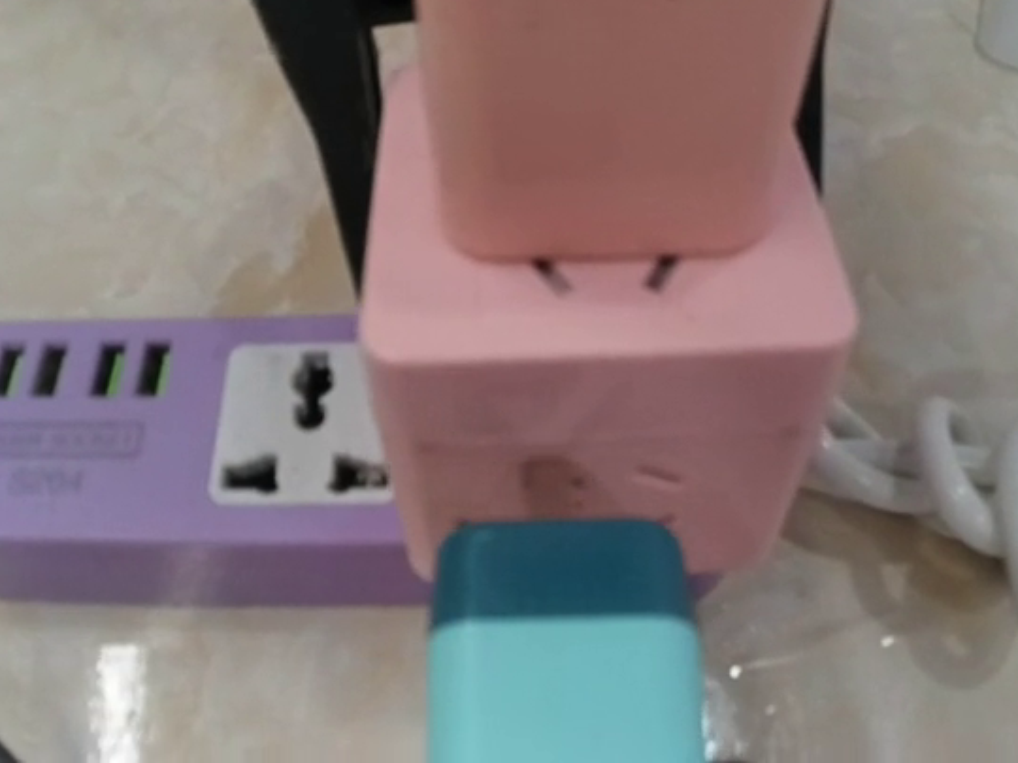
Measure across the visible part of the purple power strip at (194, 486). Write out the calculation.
Physical size ~ 5.6 cm
Edges: (194, 321), (194, 603)
Size in the image = 603 - 321 = 282 px
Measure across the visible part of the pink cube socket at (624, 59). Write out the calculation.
Physical size ~ 3.9 cm
Edges: (423, 59), (809, 59)
Size in the image = 809 - 423 = 386 px
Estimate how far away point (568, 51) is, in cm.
9.1
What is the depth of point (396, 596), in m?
0.18
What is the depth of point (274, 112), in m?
0.27
